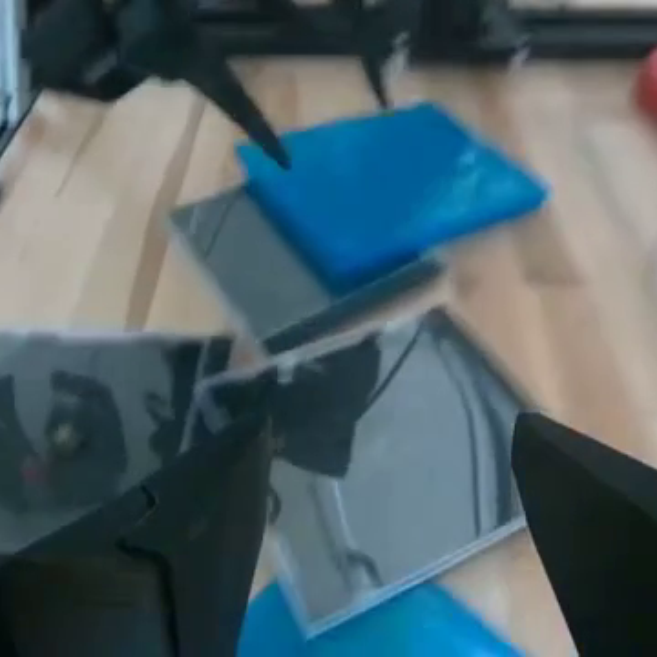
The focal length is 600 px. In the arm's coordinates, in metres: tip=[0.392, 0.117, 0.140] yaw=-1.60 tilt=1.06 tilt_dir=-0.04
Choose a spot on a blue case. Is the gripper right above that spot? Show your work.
Blue case: pixel (395, 183)
Spot straight below the gripper: (356, 639)
Offset right in the image ~ 0.028 m
Offset up in the image ~ 0.265 m
Image right, in the arm's axes = (cos(yaw), sin(yaw)) = (cos(-1.60), sin(-1.60)) = (-0.029, -1.000)
Image up, in the arm's axes = (-sin(yaw), cos(yaw)) = (1.000, -0.029)
Move = offset right * image right + offset up * image up = 0.028 * (-0.029, -1.000) + 0.265 * (1.000, -0.029) = (0.264, -0.036) m
New position = tip + move = (0.392, 0.117) + (0.264, -0.036) = (0.656, 0.081) m
Length of the move = sqrt(0.264**2 + (-0.036)**2) = 0.266 m
Lined up (within 0.02 m)? 0.266 >= 0.02, so no
